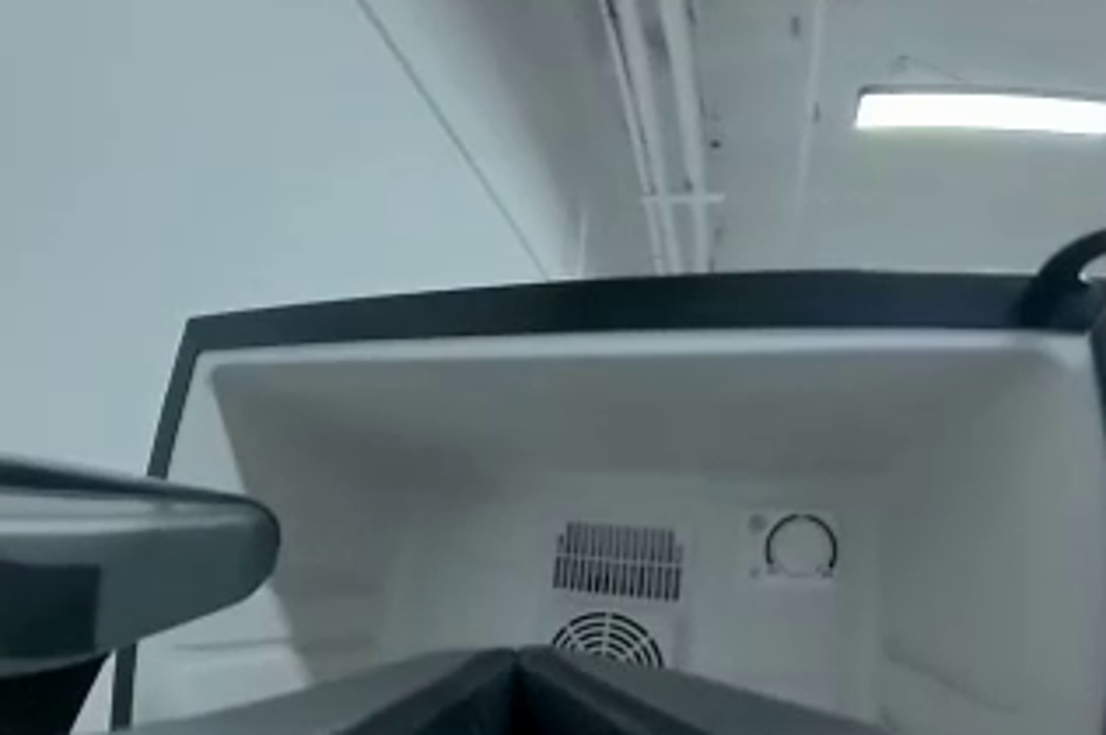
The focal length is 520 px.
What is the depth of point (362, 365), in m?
0.25
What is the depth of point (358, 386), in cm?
27.3
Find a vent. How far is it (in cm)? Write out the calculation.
Pixel: (603, 558)
Edges: (558, 555), (680, 568)
Span in the image = sqrt((680 - 558)^2 + (568 - 555)^2) = 123 px
True span: about 8.5 cm
Depth = focal length * true span / span in the image = 520 * 8.5 / 123 = 35.9 cm
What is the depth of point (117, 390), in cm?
60.5
